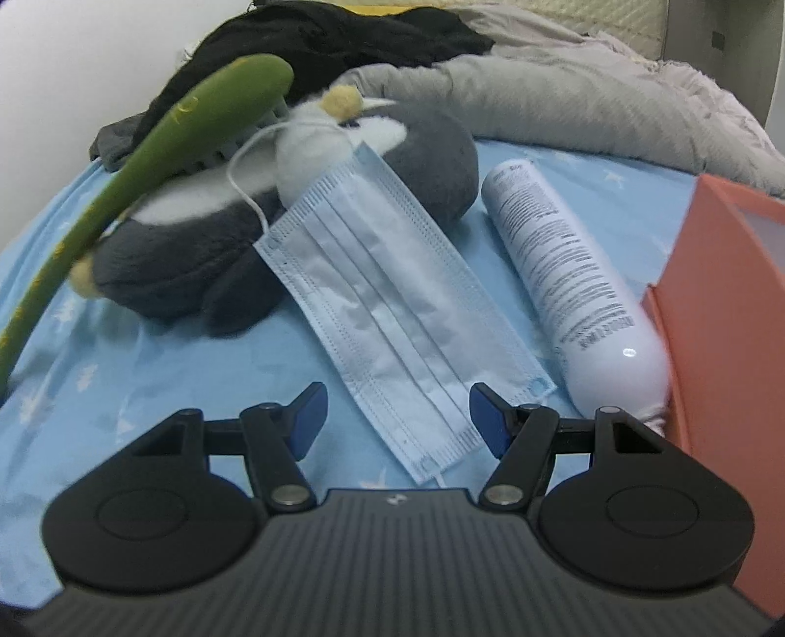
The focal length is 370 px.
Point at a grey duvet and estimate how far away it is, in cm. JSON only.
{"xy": [563, 93], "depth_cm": 34.7}
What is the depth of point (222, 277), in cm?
21.1
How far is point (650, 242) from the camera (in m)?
0.267
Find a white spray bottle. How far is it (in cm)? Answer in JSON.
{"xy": [563, 274], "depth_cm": 19.0}
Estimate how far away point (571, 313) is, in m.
0.177
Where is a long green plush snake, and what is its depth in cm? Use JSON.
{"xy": [146, 157], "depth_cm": 18.7}
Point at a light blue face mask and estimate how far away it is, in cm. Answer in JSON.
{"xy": [392, 313], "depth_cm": 20.1}
